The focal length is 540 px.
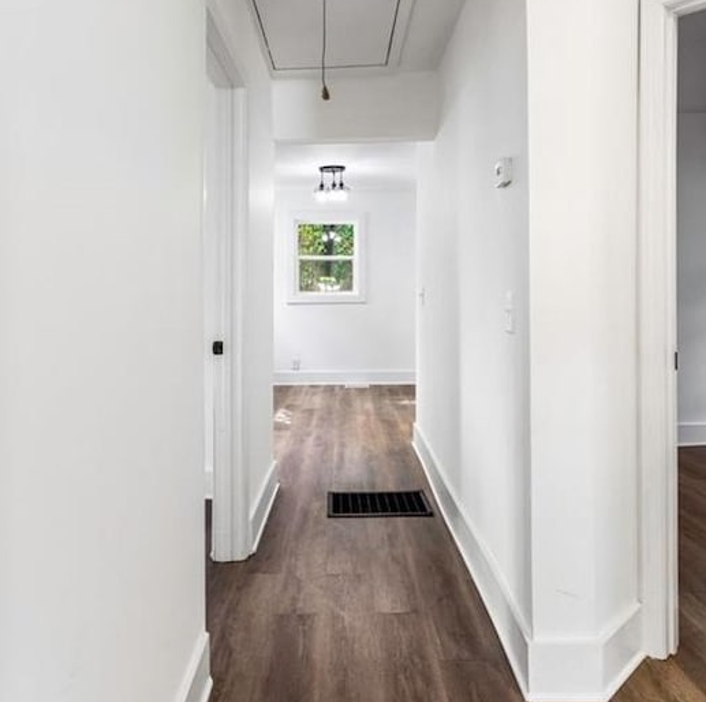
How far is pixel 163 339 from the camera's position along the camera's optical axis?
125cm

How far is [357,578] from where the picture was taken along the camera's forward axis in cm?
231

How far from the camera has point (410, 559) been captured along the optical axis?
2472mm

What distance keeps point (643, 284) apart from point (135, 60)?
59.4 inches

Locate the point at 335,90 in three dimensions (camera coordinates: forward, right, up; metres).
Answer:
(3.28, -0.11, 1.61)

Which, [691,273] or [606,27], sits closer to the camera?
[606,27]

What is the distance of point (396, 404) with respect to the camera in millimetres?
5784

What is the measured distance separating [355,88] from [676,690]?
3.23m

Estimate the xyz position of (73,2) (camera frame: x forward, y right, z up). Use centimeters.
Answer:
(78, -41, 52)

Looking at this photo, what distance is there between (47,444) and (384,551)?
2033 mm

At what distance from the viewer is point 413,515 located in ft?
9.65

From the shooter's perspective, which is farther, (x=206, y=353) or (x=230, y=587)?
(x=206, y=353)

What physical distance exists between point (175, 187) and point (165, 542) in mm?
847

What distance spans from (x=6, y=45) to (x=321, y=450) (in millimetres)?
3742

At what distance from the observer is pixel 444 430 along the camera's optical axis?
121 inches

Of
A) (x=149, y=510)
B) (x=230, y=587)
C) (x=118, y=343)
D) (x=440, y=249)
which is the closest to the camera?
(x=118, y=343)

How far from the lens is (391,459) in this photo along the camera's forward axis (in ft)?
12.9

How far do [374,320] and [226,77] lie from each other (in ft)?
16.0

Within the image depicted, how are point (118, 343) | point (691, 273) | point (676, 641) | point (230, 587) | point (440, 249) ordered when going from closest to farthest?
point (118, 343) < point (676, 641) < point (230, 587) < point (440, 249) < point (691, 273)

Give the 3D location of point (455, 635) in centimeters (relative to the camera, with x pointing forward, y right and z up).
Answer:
(192, 35, -98)

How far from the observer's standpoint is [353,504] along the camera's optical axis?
3097 millimetres

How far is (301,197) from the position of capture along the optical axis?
6.71m

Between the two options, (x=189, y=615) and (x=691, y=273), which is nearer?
(x=189, y=615)
